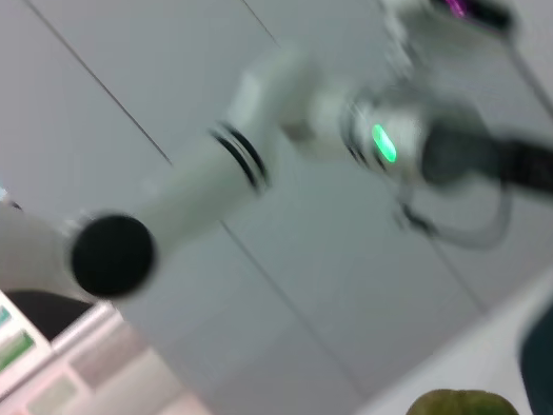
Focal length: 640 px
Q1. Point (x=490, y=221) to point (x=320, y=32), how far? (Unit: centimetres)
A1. 55.7

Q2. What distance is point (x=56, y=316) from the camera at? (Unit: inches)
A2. 149.1

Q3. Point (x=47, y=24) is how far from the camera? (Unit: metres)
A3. 1.364

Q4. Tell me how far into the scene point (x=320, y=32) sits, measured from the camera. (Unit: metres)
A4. 1.327

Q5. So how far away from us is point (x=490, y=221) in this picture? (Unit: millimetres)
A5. 1403

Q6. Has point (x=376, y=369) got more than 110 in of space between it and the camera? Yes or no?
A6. no

